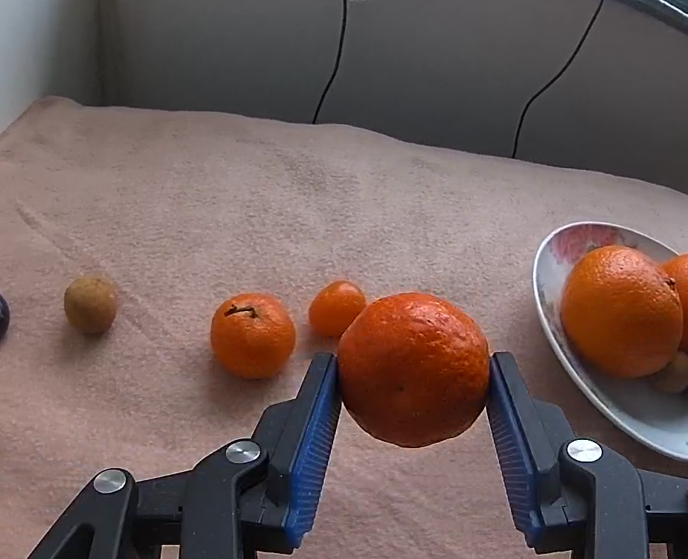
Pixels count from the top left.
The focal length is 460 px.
Operator: How far does the camera sit from the point at [347, 148]?
Robot: approx. 330mm
Operator: How far does the camera sit from the point at [86, 335]?
Robot: approx. 194mm
Operator: How far does the camera sit from the point at [576, 14]?
Robot: approx. 395mm
Operator: How far does the camera sit from the point at [456, 239]?
Robot: approx. 283mm
Operator: How far does the camera sit from the point at [236, 545]?
Robot: approx. 62mm
